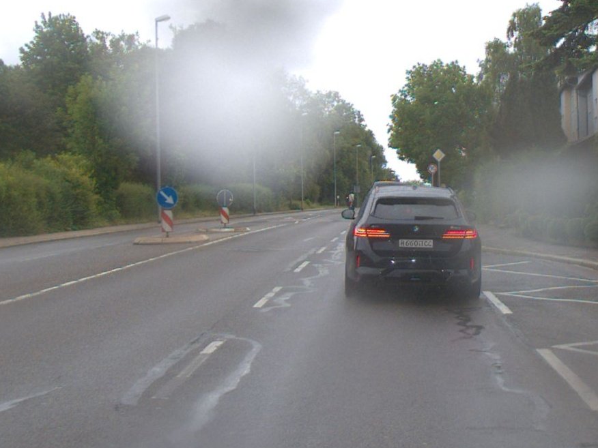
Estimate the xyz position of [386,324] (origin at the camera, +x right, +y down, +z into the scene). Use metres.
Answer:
(1.11, 1.21, 13.95)

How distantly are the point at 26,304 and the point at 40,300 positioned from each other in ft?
1.47

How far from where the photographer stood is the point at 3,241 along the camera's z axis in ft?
120

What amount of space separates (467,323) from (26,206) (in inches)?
1192

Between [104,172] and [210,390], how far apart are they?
47.3 meters

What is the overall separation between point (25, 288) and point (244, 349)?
286 inches

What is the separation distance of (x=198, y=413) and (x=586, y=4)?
3658 centimetres

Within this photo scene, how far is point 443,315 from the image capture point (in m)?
14.1

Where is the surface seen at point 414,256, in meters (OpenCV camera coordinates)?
(1.48, 0.40, 14.09)

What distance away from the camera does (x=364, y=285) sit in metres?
14.2

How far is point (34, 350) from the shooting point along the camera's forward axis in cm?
1041

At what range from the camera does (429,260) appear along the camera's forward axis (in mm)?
14079

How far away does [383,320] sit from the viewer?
12.6 m

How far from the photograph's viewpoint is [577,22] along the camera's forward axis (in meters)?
41.0

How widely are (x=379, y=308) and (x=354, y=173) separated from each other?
1.68 meters

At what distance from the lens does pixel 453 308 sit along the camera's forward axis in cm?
1407

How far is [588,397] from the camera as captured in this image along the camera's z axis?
781cm

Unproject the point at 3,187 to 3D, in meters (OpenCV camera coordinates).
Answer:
(-10.11, -1.24, 39.28)
